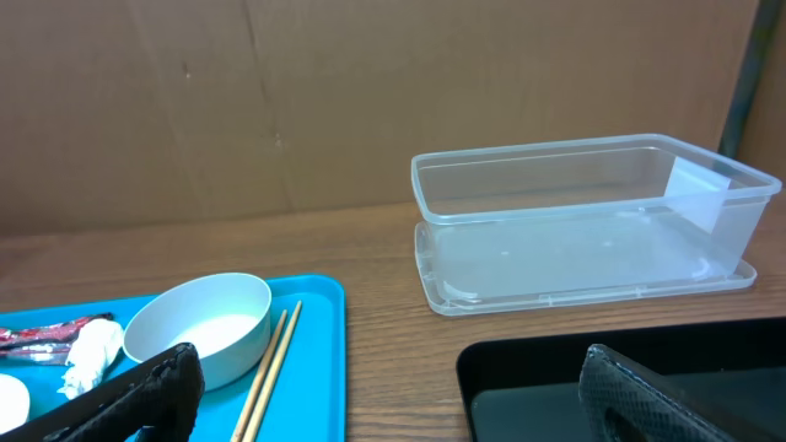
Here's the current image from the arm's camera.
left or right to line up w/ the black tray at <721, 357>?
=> Right
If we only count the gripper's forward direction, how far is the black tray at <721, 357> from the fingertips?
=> 15.5 cm
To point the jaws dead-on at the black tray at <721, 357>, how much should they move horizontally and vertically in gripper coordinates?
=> Right by 24.7 cm / down by 14.5 cm
